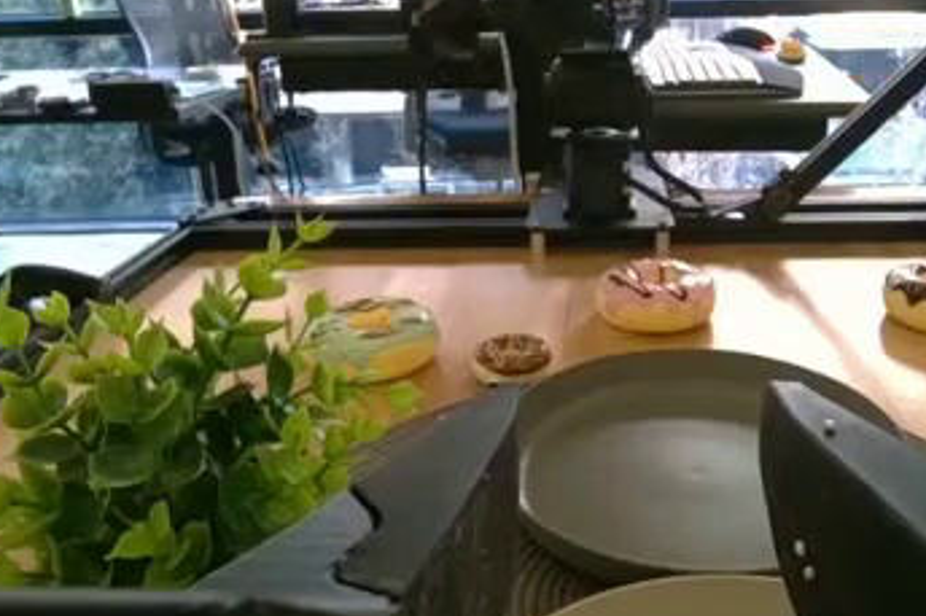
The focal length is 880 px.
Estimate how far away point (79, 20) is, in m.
3.201
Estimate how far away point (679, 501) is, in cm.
41.3
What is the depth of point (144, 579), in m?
0.211
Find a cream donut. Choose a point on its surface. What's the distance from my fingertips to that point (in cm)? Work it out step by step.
Where the fingertips would meet: pixel (651, 417), depth ~ 11.0 cm
Cream donut: pixel (655, 297), depth ~ 61.6 cm
Forward = object depth - fingertip depth = 61.6 - 11.0 = 50.6 cm
Right of the fingertips ~ 5.0 cm
Down from the fingertips ~ 0.3 cm
Total distance = sqrt(forward**2 + right**2 + down**2) = sqrt(50.6**2 + 5.0**2 + 0.3**2) = 50.8 cm
